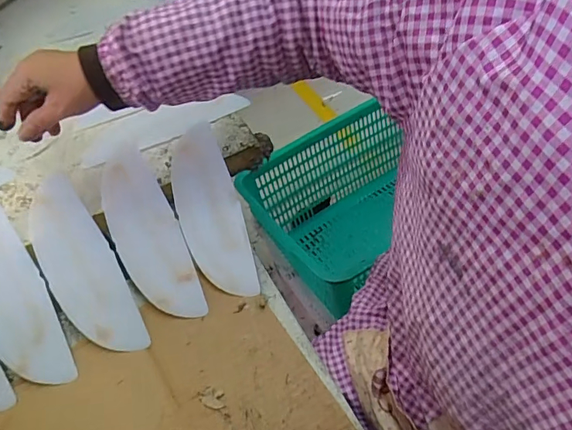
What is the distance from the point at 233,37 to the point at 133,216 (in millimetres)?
227

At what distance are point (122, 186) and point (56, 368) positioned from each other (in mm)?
205

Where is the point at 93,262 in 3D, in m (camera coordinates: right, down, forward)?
(-0.214, 0.053, 0.508)

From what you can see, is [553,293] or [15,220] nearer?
[553,293]

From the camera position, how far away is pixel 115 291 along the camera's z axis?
19.76 inches

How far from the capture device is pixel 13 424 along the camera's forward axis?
17.89 inches

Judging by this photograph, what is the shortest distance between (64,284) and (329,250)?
723 millimetres

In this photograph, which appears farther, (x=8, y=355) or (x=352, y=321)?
(x=352, y=321)

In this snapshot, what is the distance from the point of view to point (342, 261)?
1117 millimetres

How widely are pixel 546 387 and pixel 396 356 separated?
0.231 meters

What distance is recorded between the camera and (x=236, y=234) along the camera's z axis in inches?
21.17

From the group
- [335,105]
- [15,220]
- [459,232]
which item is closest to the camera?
[459,232]

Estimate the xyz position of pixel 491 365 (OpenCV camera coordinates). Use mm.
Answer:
(131, 96, 290)

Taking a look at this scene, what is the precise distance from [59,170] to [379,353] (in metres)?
0.450

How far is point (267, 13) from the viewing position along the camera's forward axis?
41.7 centimetres

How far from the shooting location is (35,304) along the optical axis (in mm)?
492

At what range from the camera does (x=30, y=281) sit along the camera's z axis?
49.9 centimetres

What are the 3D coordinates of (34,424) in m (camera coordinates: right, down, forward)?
(-0.250, 0.208, 0.453)

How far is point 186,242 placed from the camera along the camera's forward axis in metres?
0.524

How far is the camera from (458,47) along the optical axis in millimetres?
252

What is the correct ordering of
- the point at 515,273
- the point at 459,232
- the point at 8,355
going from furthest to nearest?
the point at 8,355 → the point at 459,232 → the point at 515,273

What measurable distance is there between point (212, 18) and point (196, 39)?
2.4 centimetres

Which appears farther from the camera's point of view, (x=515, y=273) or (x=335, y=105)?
(x=335, y=105)
